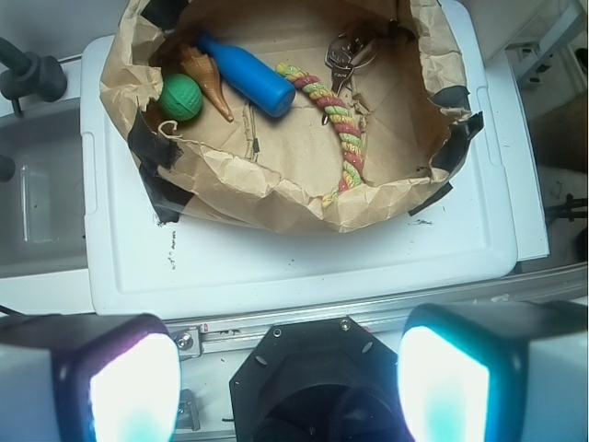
<question>How far away does the surface at (285, 20) sit from the point where this was shot?</question>
<answer>approx. 29.3 centimeters</answer>
<question>Give me the direct distance from the surface at (478, 147) to the surface at (314, 116).</question>
<answer>approx. 17.3 centimeters</answer>
<question>Give me the depth of the surface at (364, 314).</question>
<answer>approx. 29.2 centimeters</answer>
<question>Find the depth of the surface at (371, 150).</question>
<answer>approx. 29.8 centimeters</answer>
<question>The surface at (266, 237) — depth?</question>
<answer>approx. 29.6 centimeters</answer>
